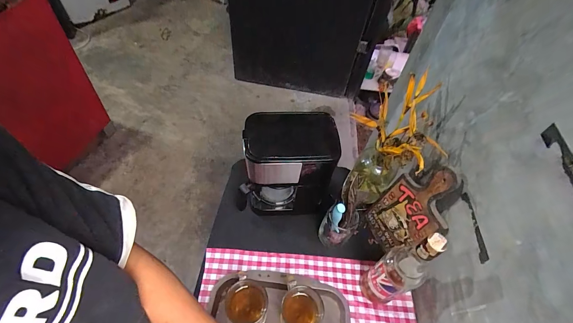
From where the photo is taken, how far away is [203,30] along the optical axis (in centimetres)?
235.0

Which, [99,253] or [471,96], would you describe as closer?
[99,253]

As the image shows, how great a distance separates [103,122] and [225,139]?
0.69 metres

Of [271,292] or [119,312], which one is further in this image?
[271,292]

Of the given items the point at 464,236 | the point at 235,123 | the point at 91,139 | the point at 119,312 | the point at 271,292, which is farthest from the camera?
the point at 235,123

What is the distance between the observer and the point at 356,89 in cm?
238.2

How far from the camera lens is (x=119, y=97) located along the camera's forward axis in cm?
191.0

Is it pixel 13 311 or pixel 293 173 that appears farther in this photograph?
pixel 293 173

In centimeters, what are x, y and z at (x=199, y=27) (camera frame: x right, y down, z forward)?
(-75.4, -115.4, 241.1)

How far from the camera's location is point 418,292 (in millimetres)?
624

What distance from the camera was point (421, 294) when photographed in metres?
0.62

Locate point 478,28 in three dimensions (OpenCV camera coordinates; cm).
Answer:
(37.9, -26.2, 54.8)

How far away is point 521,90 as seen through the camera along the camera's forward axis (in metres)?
0.42

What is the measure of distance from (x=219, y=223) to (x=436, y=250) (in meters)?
0.51

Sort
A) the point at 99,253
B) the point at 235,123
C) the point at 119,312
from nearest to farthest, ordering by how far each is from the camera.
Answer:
the point at 99,253 → the point at 119,312 → the point at 235,123

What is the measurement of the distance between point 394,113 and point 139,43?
215.3cm

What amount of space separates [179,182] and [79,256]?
1.45 meters

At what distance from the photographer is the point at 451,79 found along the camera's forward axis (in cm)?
61.6

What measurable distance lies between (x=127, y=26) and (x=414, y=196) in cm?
249.7

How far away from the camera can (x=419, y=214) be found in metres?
0.60

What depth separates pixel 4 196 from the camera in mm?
194

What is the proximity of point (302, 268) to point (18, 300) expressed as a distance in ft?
1.82

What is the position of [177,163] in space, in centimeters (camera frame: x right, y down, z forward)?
(-66.6, 1.0, 170.8)
